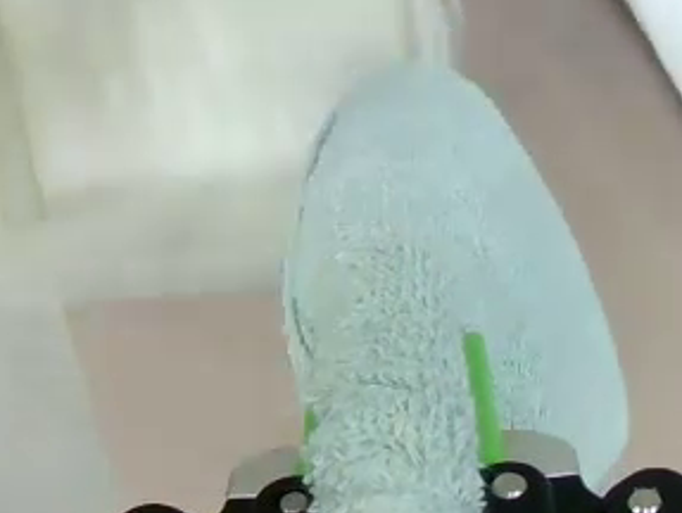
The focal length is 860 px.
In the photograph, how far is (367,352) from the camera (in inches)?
5.31

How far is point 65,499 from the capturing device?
176.7cm

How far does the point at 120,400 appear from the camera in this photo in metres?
0.60

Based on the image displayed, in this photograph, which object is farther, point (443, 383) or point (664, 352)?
point (664, 352)

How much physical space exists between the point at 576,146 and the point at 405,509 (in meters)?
0.43

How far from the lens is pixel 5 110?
0.50 meters

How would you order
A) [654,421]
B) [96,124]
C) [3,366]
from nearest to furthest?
[96,124] → [654,421] → [3,366]

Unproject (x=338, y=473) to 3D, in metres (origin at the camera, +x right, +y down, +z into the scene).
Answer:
(0.000, 0.029, 0.111)

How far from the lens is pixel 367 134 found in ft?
0.68

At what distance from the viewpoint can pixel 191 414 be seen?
1.966 ft

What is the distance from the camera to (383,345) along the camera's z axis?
0.448ft

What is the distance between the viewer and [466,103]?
0.758ft

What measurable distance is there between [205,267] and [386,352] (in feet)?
0.89

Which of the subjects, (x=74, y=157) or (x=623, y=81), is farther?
(x=74, y=157)

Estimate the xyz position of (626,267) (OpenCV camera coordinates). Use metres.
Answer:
(0.179, 0.009, 0.523)

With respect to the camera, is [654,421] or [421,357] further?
[654,421]

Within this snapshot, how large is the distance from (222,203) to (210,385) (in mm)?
164

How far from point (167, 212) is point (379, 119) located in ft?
0.92

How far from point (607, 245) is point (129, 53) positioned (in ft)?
1.04

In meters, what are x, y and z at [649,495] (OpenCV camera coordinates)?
(0.040, 0.032, 0.106)

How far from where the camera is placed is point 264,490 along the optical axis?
115 millimetres

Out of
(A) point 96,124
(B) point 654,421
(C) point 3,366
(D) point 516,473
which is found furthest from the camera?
(C) point 3,366
